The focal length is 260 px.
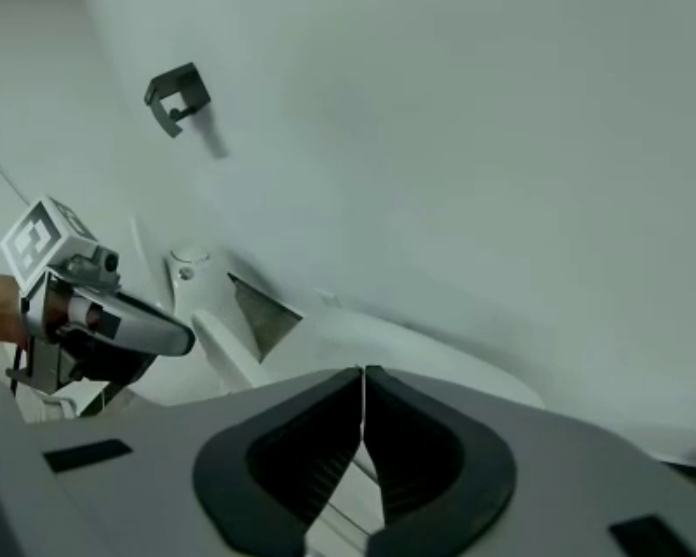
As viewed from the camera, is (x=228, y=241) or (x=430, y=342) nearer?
(x=430, y=342)

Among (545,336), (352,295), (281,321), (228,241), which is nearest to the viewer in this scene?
(545,336)

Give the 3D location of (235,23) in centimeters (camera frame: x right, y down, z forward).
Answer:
(-18.9, -39.6, 29.0)

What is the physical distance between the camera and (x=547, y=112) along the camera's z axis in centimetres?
16.9

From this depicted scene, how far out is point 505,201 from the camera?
0.856 feet

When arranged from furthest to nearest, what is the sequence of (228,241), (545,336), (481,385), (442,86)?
(228,241) → (545,336) → (481,385) → (442,86)

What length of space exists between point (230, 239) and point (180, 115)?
0.731 m

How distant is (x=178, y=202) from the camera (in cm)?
136.0

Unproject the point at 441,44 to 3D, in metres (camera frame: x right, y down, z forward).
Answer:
(0.086, -0.218, 0.182)

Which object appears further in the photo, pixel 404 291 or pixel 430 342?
pixel 404 291

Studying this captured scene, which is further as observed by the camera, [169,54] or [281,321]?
[281,321]

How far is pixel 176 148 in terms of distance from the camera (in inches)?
33.97

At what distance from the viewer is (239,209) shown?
0.829 metres

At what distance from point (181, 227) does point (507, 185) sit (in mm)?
1703

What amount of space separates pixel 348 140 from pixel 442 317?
379 mm

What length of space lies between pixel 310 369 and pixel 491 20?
1.329 feet

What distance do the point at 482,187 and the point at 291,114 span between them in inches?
12.37

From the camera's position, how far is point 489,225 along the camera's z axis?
29.8cm

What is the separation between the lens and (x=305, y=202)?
536 millimetres

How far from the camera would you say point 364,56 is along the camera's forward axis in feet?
0.771

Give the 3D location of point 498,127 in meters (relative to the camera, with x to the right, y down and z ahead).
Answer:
(0.148, -0.145, 0.209)

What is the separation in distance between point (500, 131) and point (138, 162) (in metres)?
1.680

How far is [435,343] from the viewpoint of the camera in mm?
297
